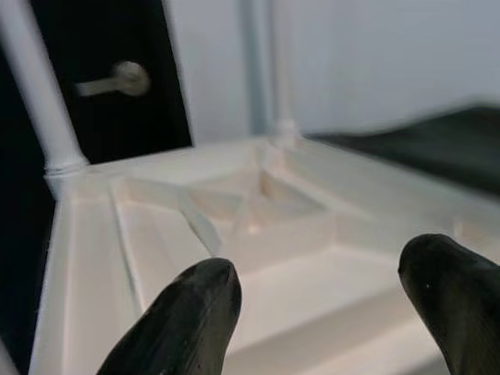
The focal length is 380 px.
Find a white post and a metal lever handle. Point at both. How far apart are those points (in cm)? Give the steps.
White post: pixel (18, 30), depth: about 40.5 cm
Metal lever handle: pixel (130, 78), depth: about 73.1 cm
Offset in the image plane: about 7.3 cm
Depth offset = 73.1 - 40.5 = 32.6 cm
Straight-line distance = sqrt(offset in the image plane^2 + depth offset^2) = sqrt(7.3^2 + 32.6^2) = 33.4 cm
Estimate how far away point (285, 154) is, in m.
0.59
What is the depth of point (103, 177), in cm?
47.7
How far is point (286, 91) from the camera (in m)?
0.62
